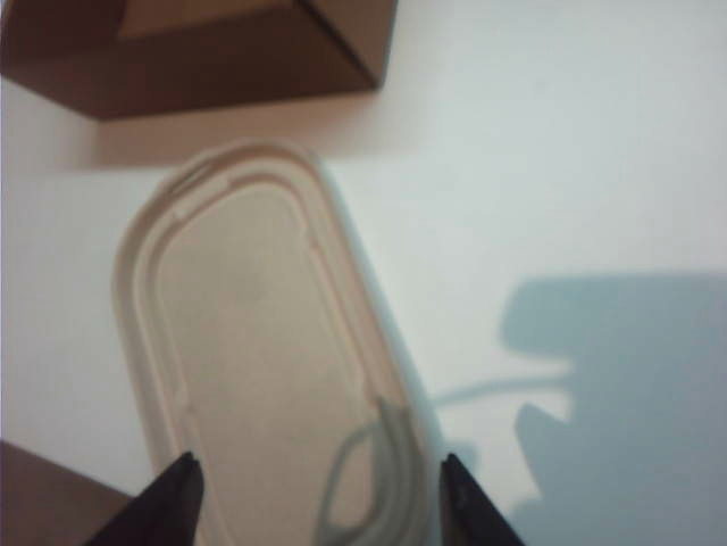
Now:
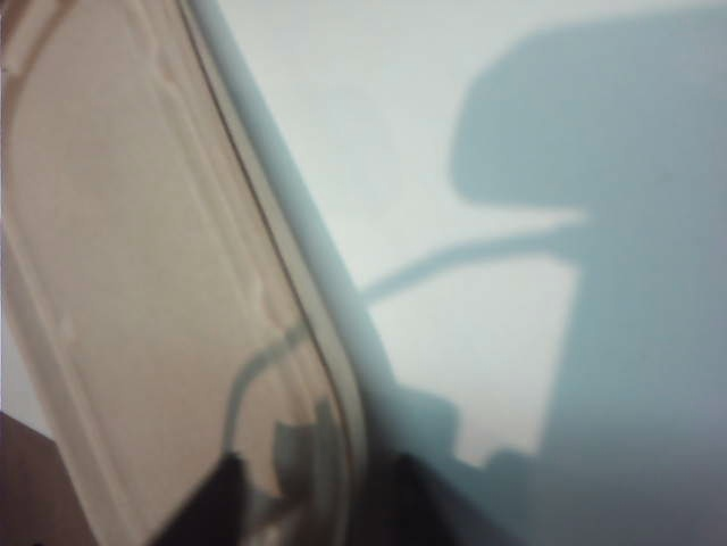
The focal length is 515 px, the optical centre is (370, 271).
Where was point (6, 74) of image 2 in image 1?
[173, 218]
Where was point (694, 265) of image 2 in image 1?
[611, 392]
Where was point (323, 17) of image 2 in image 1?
[421, 235]
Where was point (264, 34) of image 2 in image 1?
[380, 235]
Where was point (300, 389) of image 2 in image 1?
[382, 447]
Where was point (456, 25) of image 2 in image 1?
[498, 257]
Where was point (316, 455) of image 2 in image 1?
[388, 492]
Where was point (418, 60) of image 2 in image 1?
[475, 269]
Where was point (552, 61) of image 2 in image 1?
[546, 284]
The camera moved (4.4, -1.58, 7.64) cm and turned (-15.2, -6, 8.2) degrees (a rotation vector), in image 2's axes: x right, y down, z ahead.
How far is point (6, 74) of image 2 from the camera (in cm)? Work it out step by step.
In image 1: (173, 218)
Lens distortion: small
Without the rotation = (173, 218) rotated by (15.2, 6, -8.2) degrees = (208, 104)
Disparity in x = 208 - 6 = 202 px
Pixels from centre = 208 - 370 = -162 px
Depth = (focal length * move right - pixels from centre * move ahead) / disparity = (515 * 4.4 - (-162) * 7.64) / 202 = (2266 - (-1237.68)) / 202 = 3503.68 / 202 = 17.3 cm
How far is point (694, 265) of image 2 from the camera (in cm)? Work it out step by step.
In image 1: (611, 392)
Lens distortion: small
Without the rotation = (611, 392) rotated by (15.2, 6, -8.2) degrees = (681, 216)
Disparity in y = 216 - 265 = -49 px
Pixels from centre = 216 - 271 = -55 px
Depth = (focal length * move down - pixels from centre * move ahead) / disparity = (515 * (-1.58) - (-55) * 7.64) / (-49) = (-813.7 - (-420.2)) / (-49) = -393.5 / (-49) = 8.0 cm
